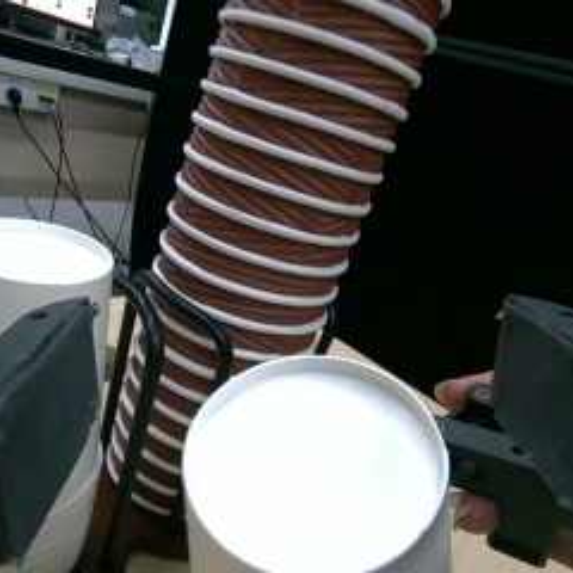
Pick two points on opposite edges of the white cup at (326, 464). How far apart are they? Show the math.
Actual span ≈ 5.2 cm
Endpoints: (182, 464), (447, 464)
Apparent span = 447 - 182 = 265 px
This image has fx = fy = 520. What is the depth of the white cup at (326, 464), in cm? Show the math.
Distance = focal length * actual span / apparent span = 520 * 5.2 / 265 = 10.2 cm
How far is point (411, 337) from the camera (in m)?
1.11
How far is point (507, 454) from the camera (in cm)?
15.1
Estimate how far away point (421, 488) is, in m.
0.10
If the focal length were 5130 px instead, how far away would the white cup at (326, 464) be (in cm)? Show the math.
Distance = focal length * actual span / apparent span = 5130 * 5.2 / 265 = 100.7 cm
